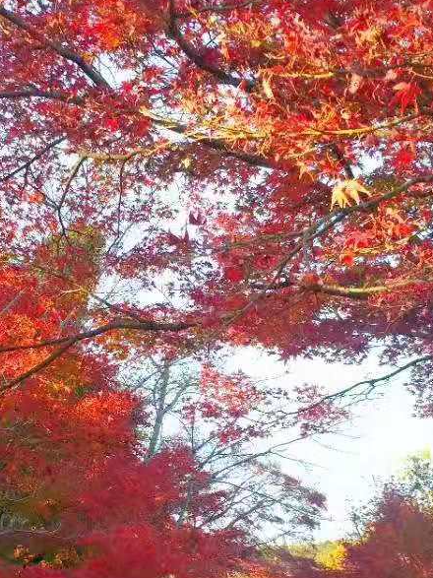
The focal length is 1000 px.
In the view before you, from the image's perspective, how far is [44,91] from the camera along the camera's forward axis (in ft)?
20.3

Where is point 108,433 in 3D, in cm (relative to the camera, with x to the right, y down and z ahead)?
(-117, 157, 1076)

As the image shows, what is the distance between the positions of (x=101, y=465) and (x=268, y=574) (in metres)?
12.9

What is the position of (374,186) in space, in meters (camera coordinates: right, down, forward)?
(1.02, -0.65, 6.74)

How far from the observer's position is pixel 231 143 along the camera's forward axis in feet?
18.9

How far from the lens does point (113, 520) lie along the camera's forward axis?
34.4 ft

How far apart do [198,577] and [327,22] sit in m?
9.25

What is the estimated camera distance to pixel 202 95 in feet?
19.3

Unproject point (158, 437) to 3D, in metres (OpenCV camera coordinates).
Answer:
(-1.10, 2.83, 18.89)

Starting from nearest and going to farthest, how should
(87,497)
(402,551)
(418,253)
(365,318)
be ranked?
1. (418,253)
2. (365,318)
3. (87,497)
4. (402,551)

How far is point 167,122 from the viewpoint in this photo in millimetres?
5729

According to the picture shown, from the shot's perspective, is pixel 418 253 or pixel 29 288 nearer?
pixel 418 253

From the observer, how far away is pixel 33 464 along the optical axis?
10.3 meters

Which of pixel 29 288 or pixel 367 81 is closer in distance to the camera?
pixel 367 81

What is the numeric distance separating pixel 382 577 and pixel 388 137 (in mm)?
10024

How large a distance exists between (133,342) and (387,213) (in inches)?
96.8

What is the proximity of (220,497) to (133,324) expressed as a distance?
14.0m

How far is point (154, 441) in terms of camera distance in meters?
18.8

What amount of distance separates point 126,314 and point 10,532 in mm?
4798

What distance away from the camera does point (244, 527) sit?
19192 mm

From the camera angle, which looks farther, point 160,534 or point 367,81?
point 160,534

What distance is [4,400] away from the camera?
9.35 m

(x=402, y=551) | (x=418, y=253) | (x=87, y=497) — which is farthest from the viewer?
(x=402, y=551)
